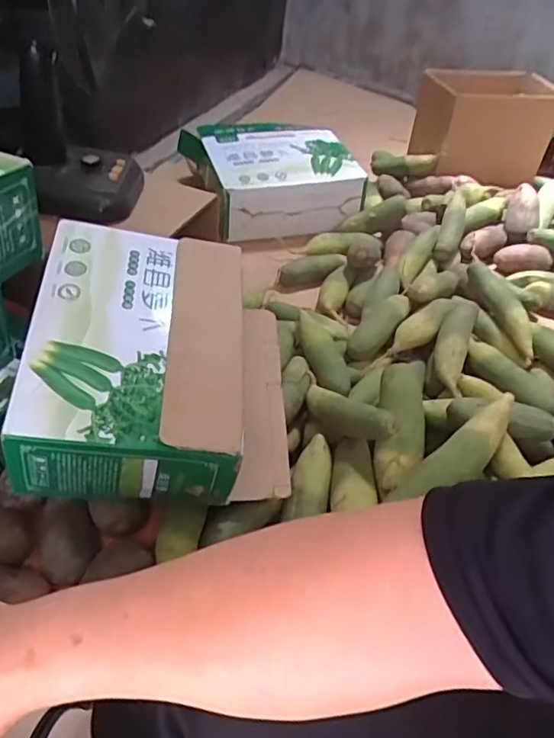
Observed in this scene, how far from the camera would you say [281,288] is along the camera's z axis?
1.279 m

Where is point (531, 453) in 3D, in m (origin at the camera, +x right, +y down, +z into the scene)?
(0.401, 0.133, 0.906)

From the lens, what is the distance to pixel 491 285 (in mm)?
1198

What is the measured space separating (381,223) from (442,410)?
2.142 ft

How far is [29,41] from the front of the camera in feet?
3.087

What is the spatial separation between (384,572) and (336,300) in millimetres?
1023

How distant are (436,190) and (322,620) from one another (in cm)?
150.0

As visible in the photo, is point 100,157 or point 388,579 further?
point 100,157

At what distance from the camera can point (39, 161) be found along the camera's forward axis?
1.106 metres

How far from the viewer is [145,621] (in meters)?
0.237

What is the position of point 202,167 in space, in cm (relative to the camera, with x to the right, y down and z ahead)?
(-19.9, -54.1, 153.8)

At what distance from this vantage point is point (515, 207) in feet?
4.910

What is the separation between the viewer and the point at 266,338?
36.90 inches

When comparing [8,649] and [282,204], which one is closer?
[8,649]

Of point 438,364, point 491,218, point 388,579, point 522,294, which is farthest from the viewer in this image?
point 491,218

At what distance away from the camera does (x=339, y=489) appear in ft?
2.537

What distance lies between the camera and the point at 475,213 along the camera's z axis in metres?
1.447

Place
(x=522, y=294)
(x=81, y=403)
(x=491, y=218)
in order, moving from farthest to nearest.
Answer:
(x=491, y=218) > (x=522, y=294) > (x=81, y=403)

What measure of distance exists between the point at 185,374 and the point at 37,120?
0.642m

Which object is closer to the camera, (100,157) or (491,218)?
(100,157)

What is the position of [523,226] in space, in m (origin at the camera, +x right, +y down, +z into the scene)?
(0.640, -0.369, 1.488)

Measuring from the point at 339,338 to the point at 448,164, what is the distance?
0.889 metres

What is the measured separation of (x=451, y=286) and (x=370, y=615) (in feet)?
3.543
